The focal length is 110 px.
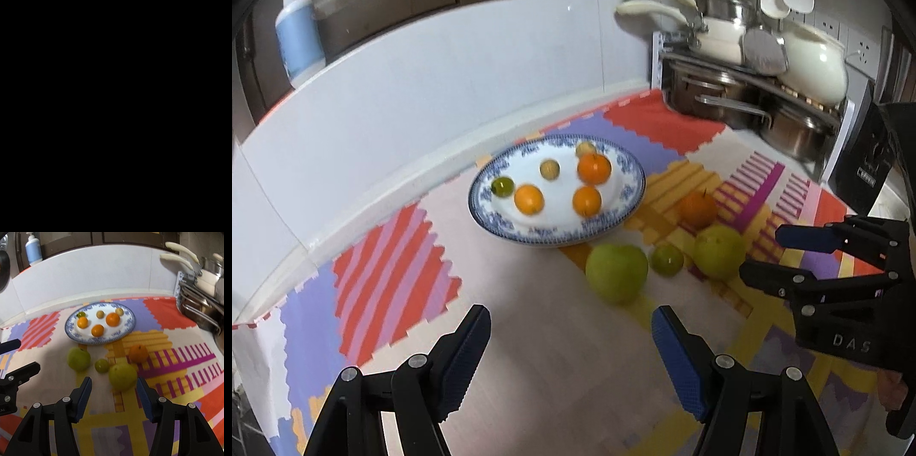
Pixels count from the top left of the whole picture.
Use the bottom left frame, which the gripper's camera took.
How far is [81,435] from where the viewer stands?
12.6 centimetres

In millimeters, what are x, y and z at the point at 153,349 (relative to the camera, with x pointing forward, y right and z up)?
(245, 100, -11)

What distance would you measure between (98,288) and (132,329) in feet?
0.744

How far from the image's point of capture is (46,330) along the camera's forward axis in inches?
12.86

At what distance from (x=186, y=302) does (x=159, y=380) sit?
31.7 centimetres

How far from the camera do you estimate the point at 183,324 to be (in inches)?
12.13

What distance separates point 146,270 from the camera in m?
0.332

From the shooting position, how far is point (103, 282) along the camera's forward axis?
36.3cm

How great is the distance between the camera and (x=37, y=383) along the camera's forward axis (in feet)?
0.641

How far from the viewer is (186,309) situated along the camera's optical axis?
31.4cm

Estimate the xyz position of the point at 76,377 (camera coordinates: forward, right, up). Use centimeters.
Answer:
(20.6, -7.4, -6.9)

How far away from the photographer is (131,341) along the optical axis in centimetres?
26.6

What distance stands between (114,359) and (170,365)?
12.9 centimetres

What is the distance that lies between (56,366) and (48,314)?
11.59 inches

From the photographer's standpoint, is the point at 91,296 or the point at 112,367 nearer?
the point at 112,367

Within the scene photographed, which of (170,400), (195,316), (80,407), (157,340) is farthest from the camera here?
(195,316)

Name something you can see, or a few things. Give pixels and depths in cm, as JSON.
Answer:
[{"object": "orange", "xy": [138, 353], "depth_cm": 20.3}]

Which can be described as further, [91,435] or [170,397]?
[170,397]
